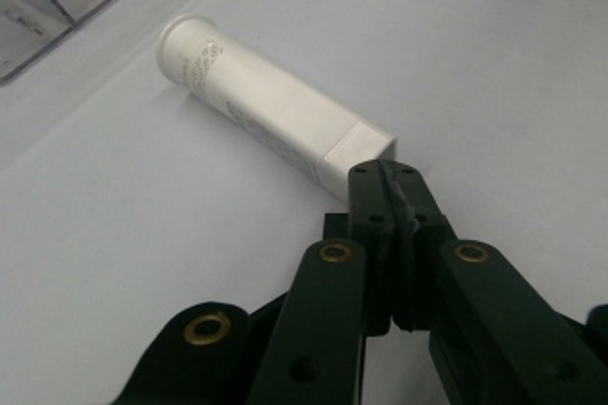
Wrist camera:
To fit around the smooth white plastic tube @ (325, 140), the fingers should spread 2.3 cm.
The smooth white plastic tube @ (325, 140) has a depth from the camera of 11.2 cm.
